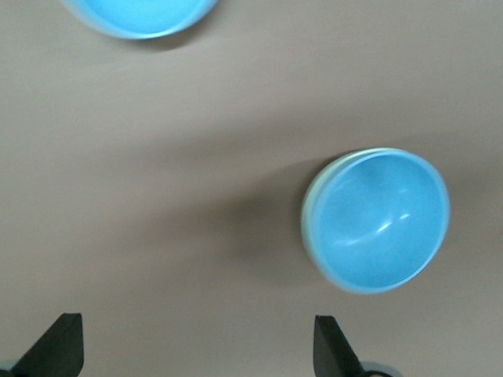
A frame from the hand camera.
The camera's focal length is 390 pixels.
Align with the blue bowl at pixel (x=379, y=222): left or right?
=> right
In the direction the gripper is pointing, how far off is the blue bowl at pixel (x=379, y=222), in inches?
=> 10.1
